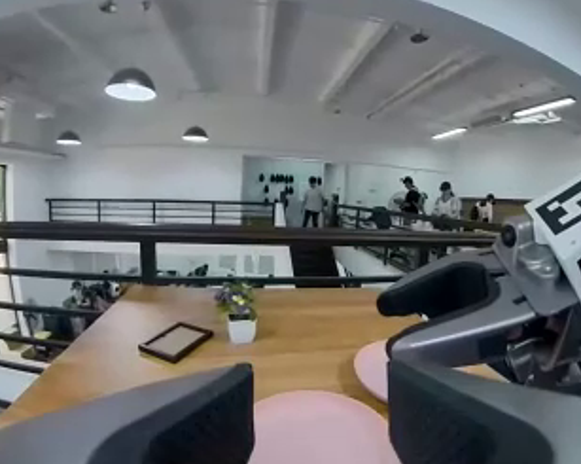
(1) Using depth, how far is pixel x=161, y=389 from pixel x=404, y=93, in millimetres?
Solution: 5846 mm
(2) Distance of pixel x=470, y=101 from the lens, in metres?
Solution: 4.639 m
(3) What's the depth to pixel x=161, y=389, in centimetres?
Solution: 6.4 cm
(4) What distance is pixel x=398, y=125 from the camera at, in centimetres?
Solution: 600.4 cm
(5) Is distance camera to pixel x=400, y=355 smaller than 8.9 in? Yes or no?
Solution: Yes
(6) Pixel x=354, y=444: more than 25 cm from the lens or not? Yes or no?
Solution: Yes
